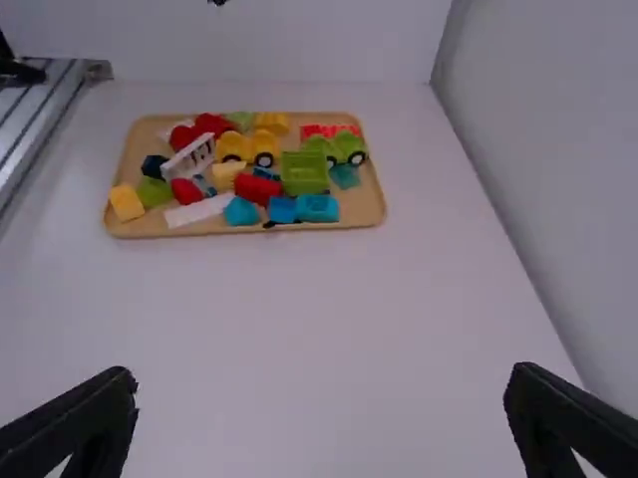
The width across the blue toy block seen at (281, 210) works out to 3.6cm.
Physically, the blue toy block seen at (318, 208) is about 5.6cm in length.
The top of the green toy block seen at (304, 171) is 4.4cm above the tabletop.
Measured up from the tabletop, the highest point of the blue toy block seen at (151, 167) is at 3.8cm.
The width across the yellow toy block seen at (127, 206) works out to 3.3cm.
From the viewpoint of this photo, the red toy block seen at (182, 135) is 59.2cm away.
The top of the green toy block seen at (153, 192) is 2.8cm above the tabletop.
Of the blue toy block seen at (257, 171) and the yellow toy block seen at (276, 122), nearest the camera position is the blue toy block.
